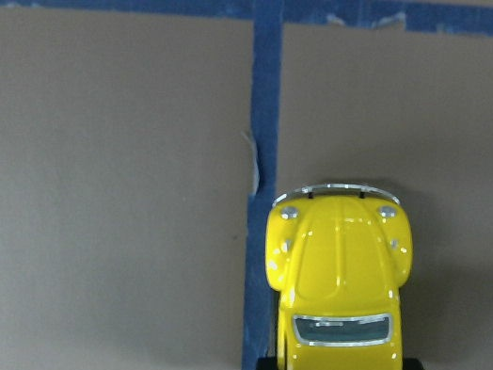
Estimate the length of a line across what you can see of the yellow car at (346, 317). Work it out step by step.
Real size ≈ 3.7 cm
Opposite edges: (278, 317), (400, 317)
Apparent size = 400 − 278 = 122 px
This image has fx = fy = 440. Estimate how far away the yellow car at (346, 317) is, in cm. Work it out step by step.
Depth = focal length × real size ÷ apparent size = 440 × 3.7 ÷ 122 = 13.3 cm
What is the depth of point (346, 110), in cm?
15.3
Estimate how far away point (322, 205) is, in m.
0.14
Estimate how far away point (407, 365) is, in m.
0.15
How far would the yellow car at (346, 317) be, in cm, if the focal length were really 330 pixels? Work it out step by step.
Depth = focal length × real size ÷ apparent size = 330 × 3.7 ÷ 122 = 10.0 cm
